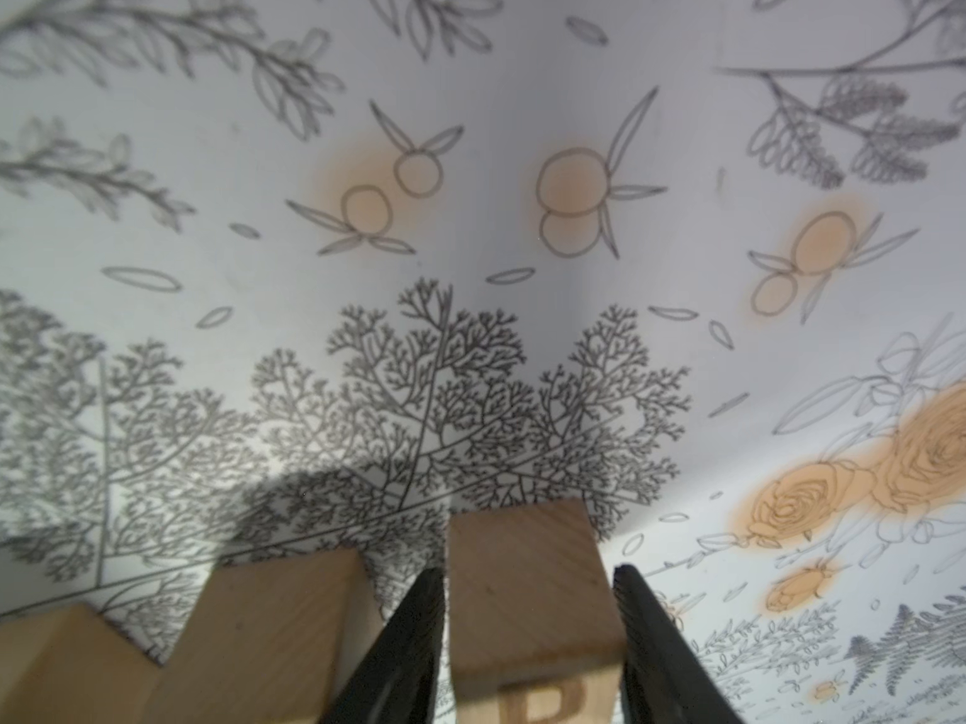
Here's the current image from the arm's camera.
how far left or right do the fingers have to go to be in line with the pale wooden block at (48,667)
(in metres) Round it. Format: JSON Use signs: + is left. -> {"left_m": 0.09}
